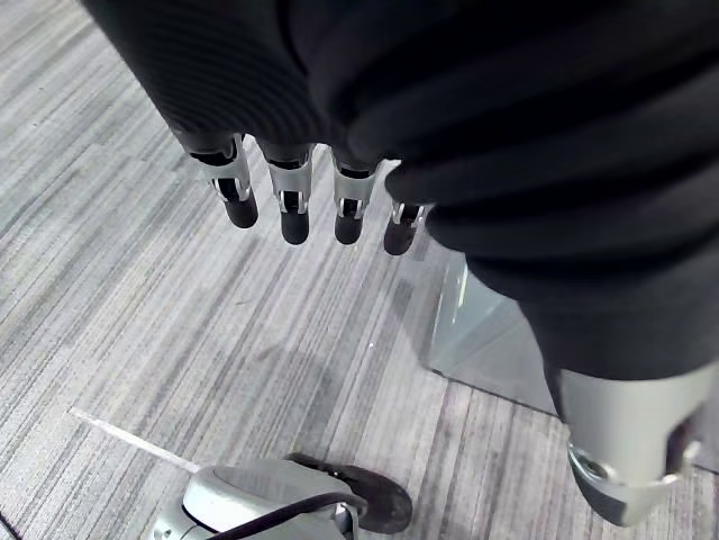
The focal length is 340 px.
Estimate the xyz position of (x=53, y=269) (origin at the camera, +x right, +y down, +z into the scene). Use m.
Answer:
(-0.569, -0.019, 0.605)

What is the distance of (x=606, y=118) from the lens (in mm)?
55

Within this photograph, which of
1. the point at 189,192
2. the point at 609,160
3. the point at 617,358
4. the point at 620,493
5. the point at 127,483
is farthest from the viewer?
the point at 189,192

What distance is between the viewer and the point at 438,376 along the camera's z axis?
54.1 centimetres

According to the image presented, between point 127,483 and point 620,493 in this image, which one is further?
point 127,483

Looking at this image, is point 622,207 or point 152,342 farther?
point 152,342

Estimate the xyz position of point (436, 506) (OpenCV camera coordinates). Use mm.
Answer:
(94, 316, 472)

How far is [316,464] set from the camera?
48.8 cm

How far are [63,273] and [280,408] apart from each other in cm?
46.8

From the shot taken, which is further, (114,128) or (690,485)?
(114,128)

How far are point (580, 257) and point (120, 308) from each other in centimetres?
69.1

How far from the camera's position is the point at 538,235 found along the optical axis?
68mm

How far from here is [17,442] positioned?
0.487 m

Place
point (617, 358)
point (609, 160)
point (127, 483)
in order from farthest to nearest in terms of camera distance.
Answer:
point (127, 483), point (617, 358), point (609, 160)

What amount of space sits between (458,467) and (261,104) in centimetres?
54.1

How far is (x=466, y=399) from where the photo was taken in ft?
1.731

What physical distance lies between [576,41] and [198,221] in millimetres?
707

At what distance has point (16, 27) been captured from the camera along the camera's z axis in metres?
0.886

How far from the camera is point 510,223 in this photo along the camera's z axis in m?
0.070

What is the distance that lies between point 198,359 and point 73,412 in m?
0.189

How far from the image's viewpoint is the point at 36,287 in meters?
0.590

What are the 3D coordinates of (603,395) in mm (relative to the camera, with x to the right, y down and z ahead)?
(64, 31, 92)

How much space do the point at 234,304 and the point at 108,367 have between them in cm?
21.0
